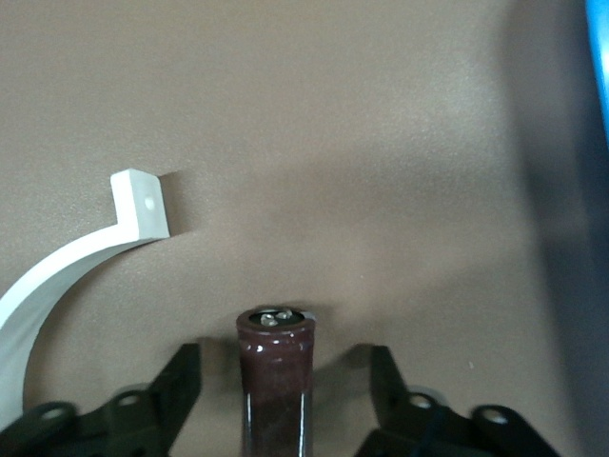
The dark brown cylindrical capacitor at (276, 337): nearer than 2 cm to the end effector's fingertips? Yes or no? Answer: No
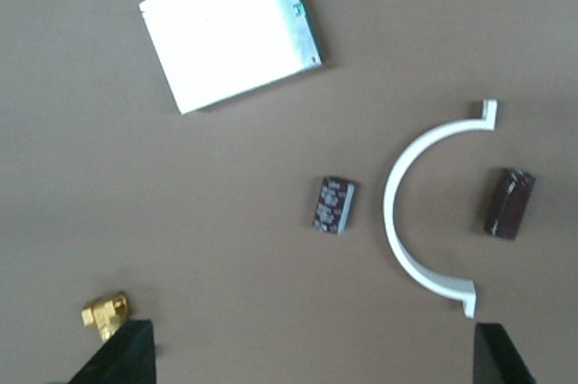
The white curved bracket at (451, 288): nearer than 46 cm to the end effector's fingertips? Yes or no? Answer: Yes
